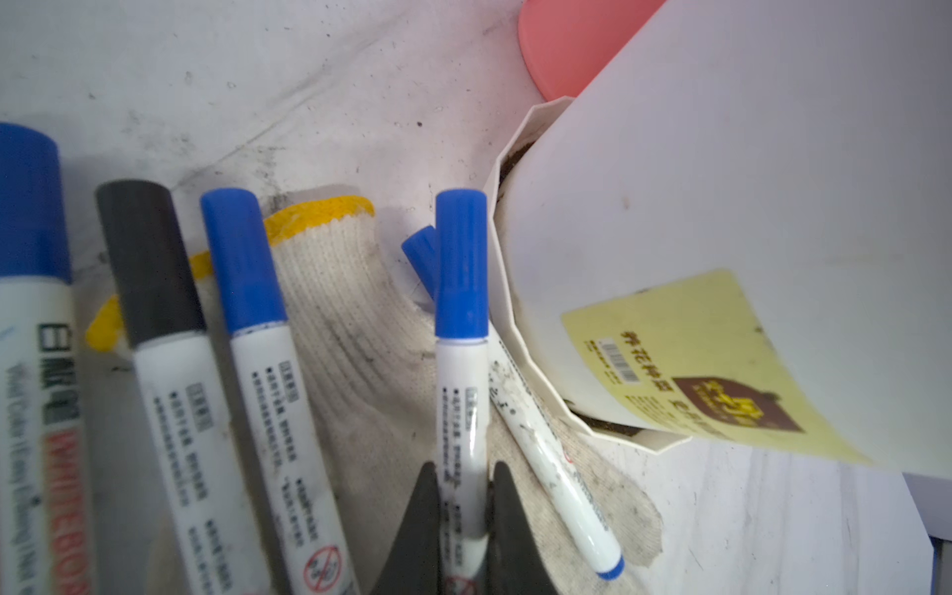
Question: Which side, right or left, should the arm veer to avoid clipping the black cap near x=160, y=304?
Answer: right

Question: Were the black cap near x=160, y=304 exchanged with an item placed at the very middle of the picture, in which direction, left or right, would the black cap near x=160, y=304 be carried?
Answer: right

